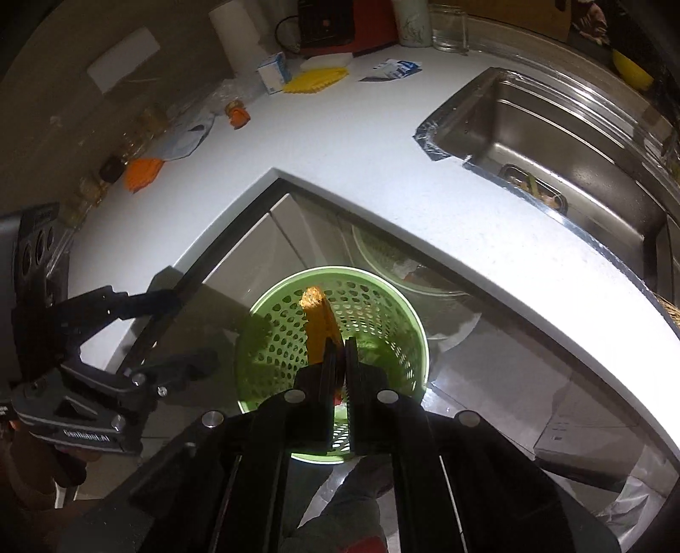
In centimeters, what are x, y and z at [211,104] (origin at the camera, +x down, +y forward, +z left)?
(-34.7, 38.4, 25.3)

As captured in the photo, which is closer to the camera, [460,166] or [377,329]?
[460,166]

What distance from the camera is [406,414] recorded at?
70 millimetres

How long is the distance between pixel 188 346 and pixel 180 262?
14.0 centimetres

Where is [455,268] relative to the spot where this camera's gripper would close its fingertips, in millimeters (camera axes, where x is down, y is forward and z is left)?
(-46, 51, -85)

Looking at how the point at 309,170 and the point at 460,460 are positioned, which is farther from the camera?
the point at 309,170

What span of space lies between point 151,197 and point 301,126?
0.262 m

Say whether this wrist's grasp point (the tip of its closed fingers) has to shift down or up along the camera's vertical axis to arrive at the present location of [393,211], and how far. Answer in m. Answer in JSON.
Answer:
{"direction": "up", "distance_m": 0.091}

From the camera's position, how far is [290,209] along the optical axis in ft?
1.095

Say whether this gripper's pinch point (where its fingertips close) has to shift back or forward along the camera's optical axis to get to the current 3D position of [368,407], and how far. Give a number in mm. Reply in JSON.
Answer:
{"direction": "back", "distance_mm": 51}

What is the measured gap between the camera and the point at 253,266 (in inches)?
13.46

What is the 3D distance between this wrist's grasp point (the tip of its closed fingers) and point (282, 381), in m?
0.350

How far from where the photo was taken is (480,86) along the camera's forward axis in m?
0.280

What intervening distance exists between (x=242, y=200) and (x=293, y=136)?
4.17 inches

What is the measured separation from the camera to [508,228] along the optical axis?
6.72 inches

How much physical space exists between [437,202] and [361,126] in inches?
5.69

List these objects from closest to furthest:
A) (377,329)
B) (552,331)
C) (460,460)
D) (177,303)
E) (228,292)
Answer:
(460,460) → (552,331) → (177,303) → (228,292) → (377,329)

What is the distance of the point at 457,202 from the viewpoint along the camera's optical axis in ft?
0.625

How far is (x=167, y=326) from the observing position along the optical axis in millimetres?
267

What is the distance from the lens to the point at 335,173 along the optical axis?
0.234 meters

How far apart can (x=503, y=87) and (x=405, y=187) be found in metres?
0.418

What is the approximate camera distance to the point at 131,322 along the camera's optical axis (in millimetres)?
215

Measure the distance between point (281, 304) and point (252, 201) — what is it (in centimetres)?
17.2

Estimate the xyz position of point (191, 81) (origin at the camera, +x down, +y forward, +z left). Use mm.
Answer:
(-560, 486, 417)

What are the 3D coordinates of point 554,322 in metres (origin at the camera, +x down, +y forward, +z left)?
(0.029, 0.133, -0.147)

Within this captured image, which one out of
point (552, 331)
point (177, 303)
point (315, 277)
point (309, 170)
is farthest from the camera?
point (315, 277)

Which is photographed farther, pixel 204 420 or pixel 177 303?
pixel 177 303
